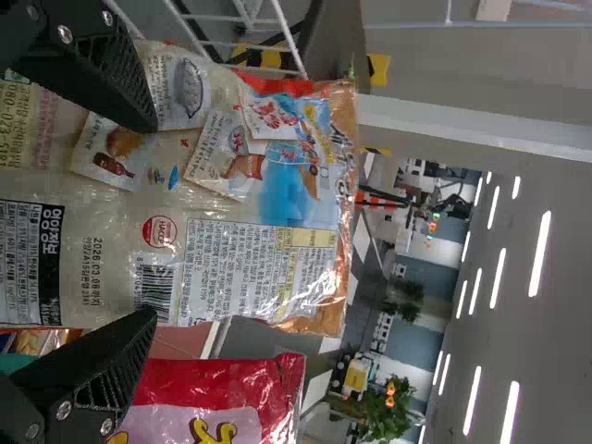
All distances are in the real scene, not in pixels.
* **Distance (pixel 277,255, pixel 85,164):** 9.7cm.
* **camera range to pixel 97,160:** 15.5cm.
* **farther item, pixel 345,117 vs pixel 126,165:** Pixel 345,117.
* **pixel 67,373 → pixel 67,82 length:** 8.8cm.
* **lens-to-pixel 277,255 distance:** 19.0cm.
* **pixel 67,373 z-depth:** 10.1cm.
